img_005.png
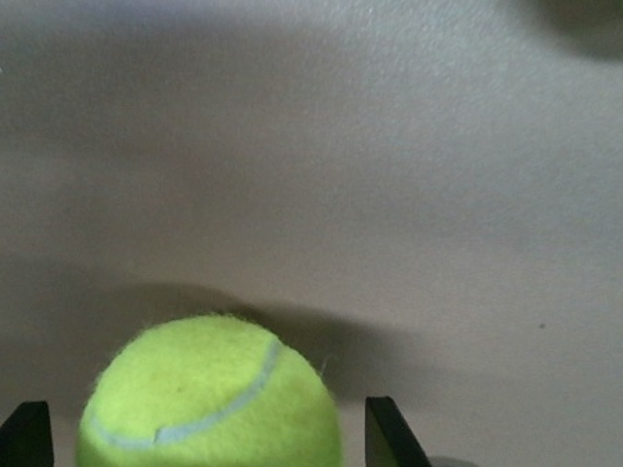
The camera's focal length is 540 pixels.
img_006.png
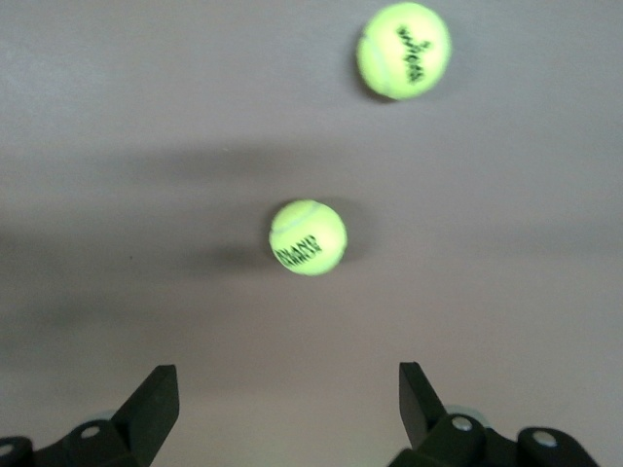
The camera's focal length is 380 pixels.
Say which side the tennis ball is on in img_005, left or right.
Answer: left
